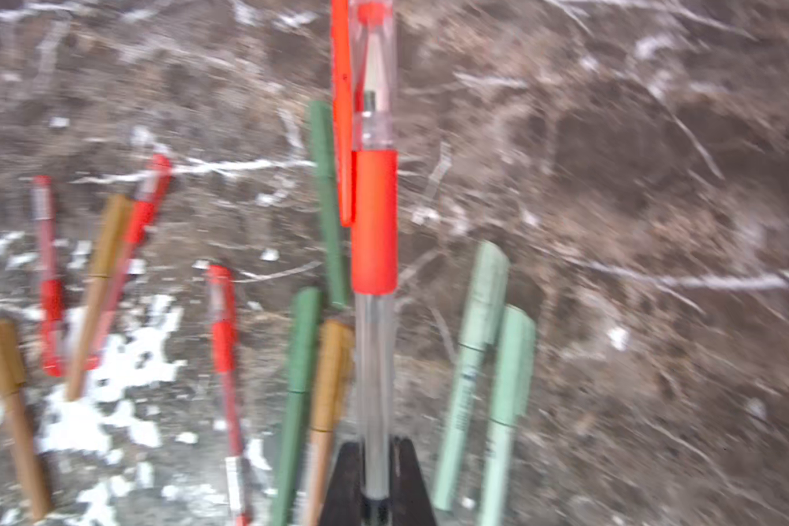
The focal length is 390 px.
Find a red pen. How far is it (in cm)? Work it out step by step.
Pixel: (41, 184)
Endpoints: (42, 175), (55, 376)
Size in the image = sqrt((55 - 42)**2 + (376 - 175)**2) = 201 px
Physical size ~ 15.1 cm
Distance = focal length * physical size / size in the image = 390 * 15.1 / 201 = 29.3 cm
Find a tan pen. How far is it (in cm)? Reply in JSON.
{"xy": [3, 353], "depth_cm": 28.2}
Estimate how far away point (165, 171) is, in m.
0.298
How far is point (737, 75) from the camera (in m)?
0.236
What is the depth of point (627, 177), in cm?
23.5
